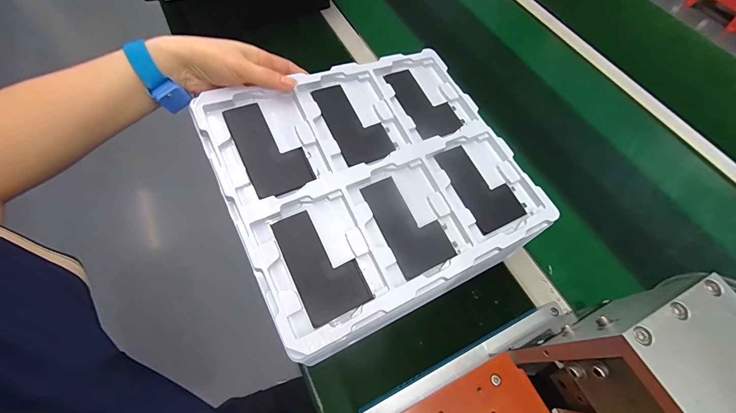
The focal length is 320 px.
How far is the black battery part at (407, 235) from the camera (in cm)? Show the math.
Edge pixels: (385, 178), (431, 268)
Real size ≈ 10.7 cm
Size in the image = √((431 - 385)² + (268 - 178)²) = 101 px
Depth = focal length · real size / size in the image = 320 · 10.7 / 101 = 33.9 cm
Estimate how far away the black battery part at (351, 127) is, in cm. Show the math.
Edge pixels: (334, 85), (373, 161)
Real size ≈ 9.9 cm
Size in the image = √((373 - 334)² + (161 - 85)²) = 85 px
Depth = focal length · real size / size in the image = 320 · 9.9 / 85 = 37.3 cm
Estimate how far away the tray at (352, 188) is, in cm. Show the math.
Edge pixels: (286, 355), (556, 206)
Real size ≈ 33.6 cm
Size in the image = √((556 - 286)² + (355 - 206)²) = 308 px
Depth = focal length · real size / size in the image = 320 · 33.6 / 308 = 34.9 cm
